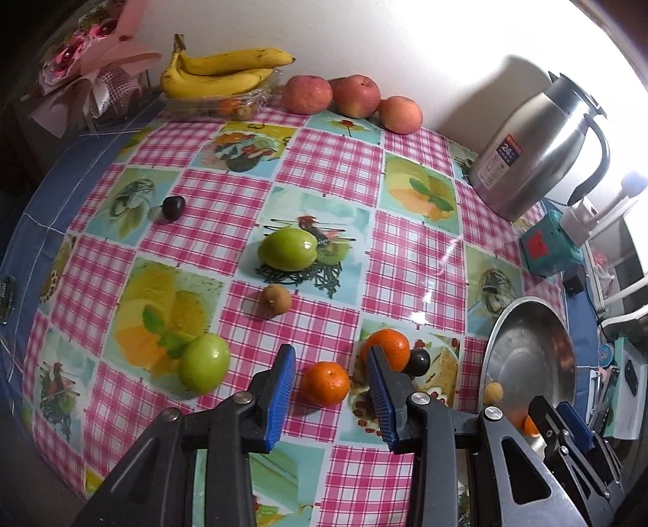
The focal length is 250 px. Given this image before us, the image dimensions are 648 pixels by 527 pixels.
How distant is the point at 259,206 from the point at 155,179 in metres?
0.160

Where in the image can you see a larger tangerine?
(389, 347)

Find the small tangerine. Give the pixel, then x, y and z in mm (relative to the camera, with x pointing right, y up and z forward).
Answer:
(327, 383), at (-1, -72, 173)

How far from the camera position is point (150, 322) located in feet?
0.624

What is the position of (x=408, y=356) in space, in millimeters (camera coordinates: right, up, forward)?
(66, -59, 191)

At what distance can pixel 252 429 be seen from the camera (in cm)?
6.6

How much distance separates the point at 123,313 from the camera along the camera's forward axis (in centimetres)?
18.6

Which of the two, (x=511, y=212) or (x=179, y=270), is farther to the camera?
(x=511, y=212)

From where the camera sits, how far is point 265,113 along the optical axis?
0.321 meters

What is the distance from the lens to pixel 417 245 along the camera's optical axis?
26.7 cm

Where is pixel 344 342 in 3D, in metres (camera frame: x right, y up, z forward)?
(0.014, -0.050, 0.217)

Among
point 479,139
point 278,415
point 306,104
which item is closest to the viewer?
point 278,415

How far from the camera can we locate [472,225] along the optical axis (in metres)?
0.296

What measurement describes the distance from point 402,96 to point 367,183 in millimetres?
229

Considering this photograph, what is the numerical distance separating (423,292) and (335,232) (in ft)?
0.367

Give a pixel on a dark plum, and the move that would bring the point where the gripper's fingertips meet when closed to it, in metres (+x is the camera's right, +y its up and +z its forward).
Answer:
(419, 361), offset (0.080, -0.031, 0.070)

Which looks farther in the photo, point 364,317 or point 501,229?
point 501,229

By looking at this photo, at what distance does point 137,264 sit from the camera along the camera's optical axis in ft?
0.673

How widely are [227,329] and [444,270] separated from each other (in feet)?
0.766

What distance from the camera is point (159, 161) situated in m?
0.254
